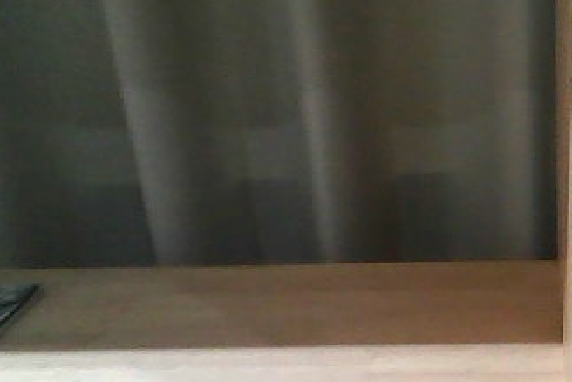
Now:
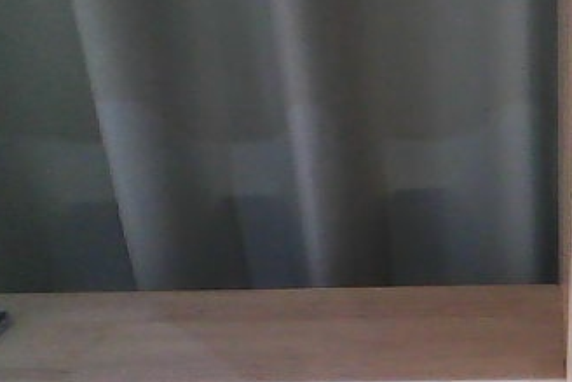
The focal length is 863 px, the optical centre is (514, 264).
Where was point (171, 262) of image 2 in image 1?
[190, 240]
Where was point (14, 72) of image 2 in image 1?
[42, 61]
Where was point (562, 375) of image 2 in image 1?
[559, 340]
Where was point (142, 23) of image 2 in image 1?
[164, 14]
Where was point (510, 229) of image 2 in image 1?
[511, 210]
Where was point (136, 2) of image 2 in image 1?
out of view
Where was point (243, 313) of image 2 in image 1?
[260, 286]
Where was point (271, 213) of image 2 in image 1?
[284, 195]
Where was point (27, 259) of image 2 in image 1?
[52, 239]
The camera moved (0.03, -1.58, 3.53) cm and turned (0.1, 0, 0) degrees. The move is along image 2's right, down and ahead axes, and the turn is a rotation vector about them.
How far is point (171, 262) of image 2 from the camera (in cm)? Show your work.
Match in image 1: (190, 240)
Lens distortion: small
Corrected for the turn = (190, 240) rotated by (-0.1, 0, 0) degrees = (190, 242)
Disparity in y = 242 - 262 = -20 px
Pixels from centre = 242 - 264 = -22 px
Depth = (focal length * move down - pixels from centre * move ahead) / disparity = (863 * (-1.58) - (-22) * 3.53) / (-20) = (-1363.54 - (-77.66)) / (-20) = -1285.88 / (-20) = 64.3 cm
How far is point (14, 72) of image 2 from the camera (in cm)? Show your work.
Match in image 1: (42, 61)
Lens distortion: too large to triangulate
Depth: about 62.0 cm
